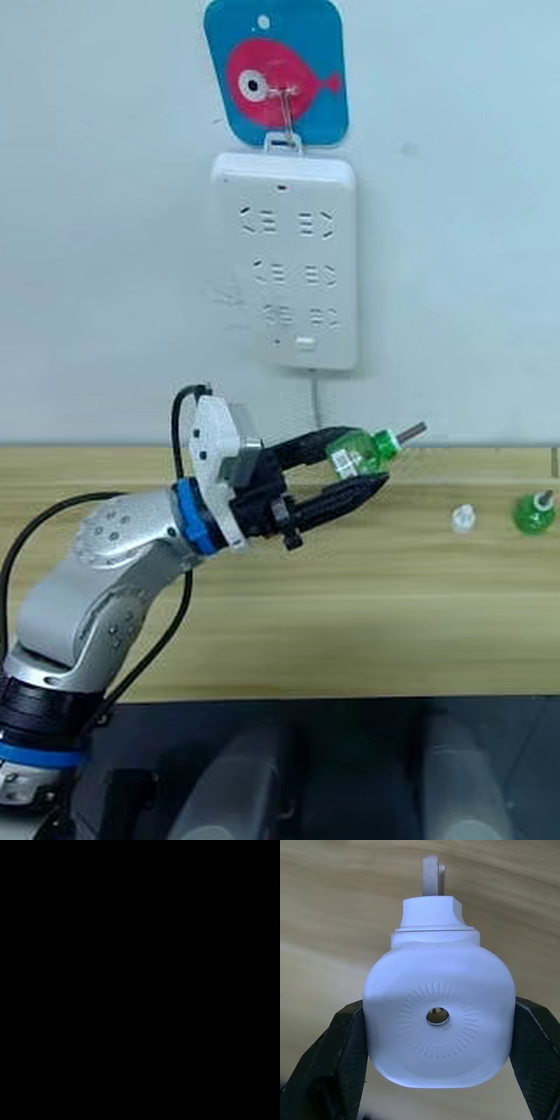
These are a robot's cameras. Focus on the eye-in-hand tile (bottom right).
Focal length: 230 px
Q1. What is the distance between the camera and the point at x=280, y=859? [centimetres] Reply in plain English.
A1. The range from the camera to the point at x=280, y=859 is 13.1 centimetres.

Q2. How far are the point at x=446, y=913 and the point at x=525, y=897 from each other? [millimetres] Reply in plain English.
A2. A string stretched from the point at x=446, y=913 to the point at x=525, y=897 would measure 62 millimetres.

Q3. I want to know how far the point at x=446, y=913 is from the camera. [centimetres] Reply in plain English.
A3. The point at x=446, y=913 appears at a camera distance of 8.3 centimetres.

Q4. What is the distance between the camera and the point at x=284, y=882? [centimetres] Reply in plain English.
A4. The z-distance from the camera to the point at x=284, y=882 is 13.4 centimetres.

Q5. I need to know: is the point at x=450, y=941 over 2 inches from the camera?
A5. yes

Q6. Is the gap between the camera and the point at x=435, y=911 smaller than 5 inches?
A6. yes

